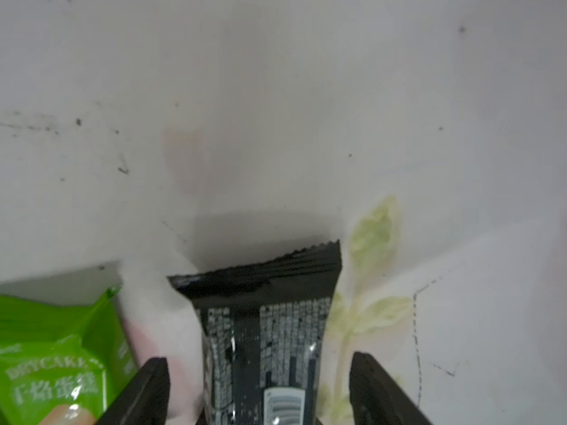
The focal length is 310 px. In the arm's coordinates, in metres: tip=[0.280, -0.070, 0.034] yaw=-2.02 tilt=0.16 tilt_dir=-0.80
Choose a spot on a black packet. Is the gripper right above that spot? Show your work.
Black packet: at (264, 333)
Spot straight below the gripper: (257, 357)
Gap right in the picture ≈ 0.002 m
Gap up in the picture ≈ 0.009 m
Picture right, in the arm's axes = (cos(yaw), sin(yaw)) = (cos(-2.02), sin(-2.02)) = (-0.434, -0.901)
Picture up, in the arm's axes = (-sin(yaw), cos(yaw)) = (0.901, -0.434)
Move = gap right · picture right + gap up · picture up = 0.002 · (-0.434, -0.901) + 0.009 · (0.901, -0.434) = (0.007, -0.006) m
Goal = tip + move = (0.280, -0.070) + (0.007, -0.006) = (0.287, -0.076) m
Length of the move = √(0.007² + (-0.006)²) = 0.009 m
Lined up (within 0.02 m)? 0.009 < 0.02, so yes
